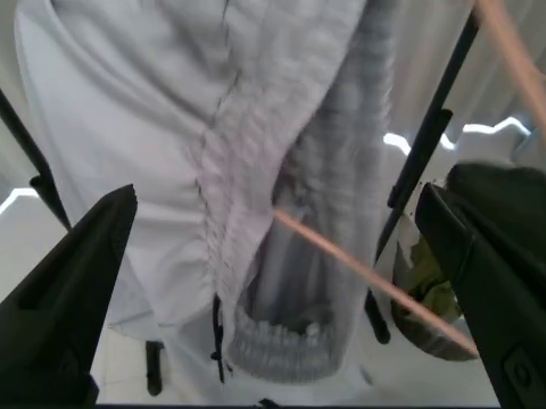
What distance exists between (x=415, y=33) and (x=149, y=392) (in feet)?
4.675

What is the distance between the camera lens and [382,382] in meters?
1.098

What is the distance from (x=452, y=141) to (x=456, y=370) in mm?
1015

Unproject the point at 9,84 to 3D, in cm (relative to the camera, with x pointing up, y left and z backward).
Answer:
(36.7, 80.2, -106.1)

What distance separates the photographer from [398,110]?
5.156 ft

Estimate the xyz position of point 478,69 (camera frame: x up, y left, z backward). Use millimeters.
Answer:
(514, -778, -1455)

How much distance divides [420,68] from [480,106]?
1.315 feet

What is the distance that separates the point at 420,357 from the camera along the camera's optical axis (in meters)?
1.138

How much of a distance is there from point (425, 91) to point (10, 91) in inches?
58.01

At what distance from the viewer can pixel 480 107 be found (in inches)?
64.04

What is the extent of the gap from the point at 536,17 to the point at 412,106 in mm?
467

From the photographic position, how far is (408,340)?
1163 mm

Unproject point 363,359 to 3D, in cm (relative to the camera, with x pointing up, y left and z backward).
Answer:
(-46.9, -27.1, -113.0)

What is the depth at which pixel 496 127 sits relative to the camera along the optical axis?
5.742 feet

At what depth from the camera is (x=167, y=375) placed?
3.556 ft

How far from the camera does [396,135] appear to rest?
1.694 metres

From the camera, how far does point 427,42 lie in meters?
1.316
